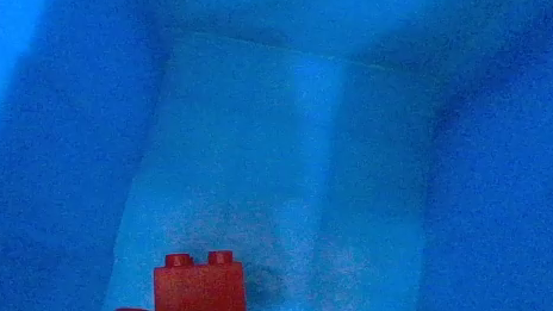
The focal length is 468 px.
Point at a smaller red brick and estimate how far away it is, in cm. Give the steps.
Location: (200, 293)
Edges: (154, 291), (245, 291)
Size in the image = 245 − 154 = 91 px
Physical size ≈ 3.0 cm
Distance from the camera = focal length × physical size / size in the image = 468 × 3.0 / 91 = 15.4 cm
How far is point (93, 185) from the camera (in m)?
0.159
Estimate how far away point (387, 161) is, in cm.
20.6
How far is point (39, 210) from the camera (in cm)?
12.4
